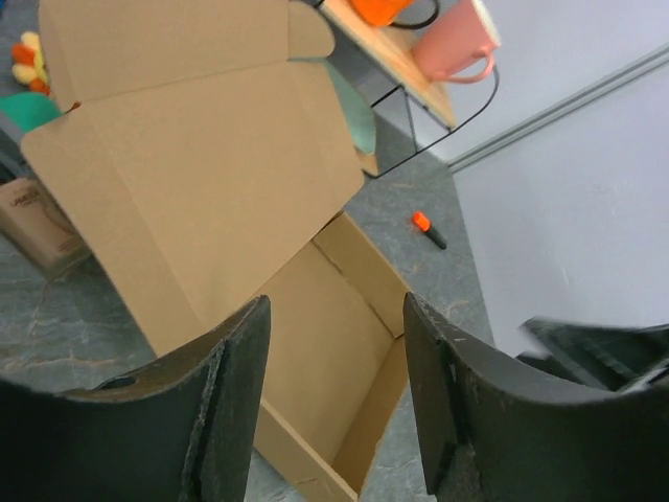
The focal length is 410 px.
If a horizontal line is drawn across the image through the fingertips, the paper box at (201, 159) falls above it.
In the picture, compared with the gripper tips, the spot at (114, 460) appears lower.
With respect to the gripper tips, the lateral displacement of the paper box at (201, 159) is 10.9 cm left.
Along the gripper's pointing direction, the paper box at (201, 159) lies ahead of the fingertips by 18.4 cm.
